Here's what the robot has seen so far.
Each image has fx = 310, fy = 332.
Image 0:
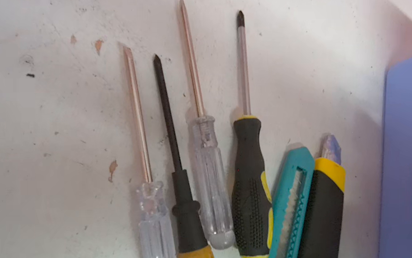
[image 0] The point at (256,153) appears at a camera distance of 19.2 centimetres.
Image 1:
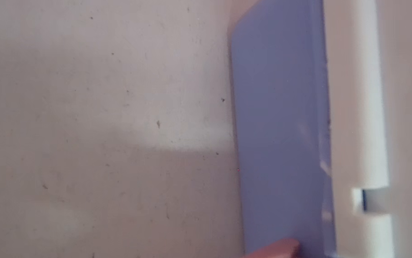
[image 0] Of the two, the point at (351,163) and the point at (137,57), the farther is the point at (351,163).
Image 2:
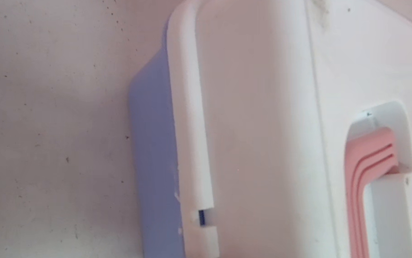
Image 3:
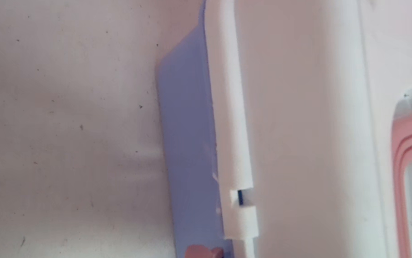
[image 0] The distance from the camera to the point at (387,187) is 26.0 centimetres.
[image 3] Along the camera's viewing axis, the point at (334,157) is 9.0 centimetres out.
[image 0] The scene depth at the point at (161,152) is 18.1 centimetres.
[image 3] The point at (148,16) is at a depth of 20.4 centimetres.
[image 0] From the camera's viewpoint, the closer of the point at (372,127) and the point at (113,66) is the point at (113,66).
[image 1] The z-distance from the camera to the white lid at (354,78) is 7.8 centimetres.
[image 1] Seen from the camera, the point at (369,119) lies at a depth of 7.6 centimetres.
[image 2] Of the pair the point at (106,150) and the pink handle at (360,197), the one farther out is the point at (106,150).
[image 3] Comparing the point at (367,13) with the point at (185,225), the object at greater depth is the point at (185,225).
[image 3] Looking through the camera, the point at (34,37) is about 16.6 centimetres away.
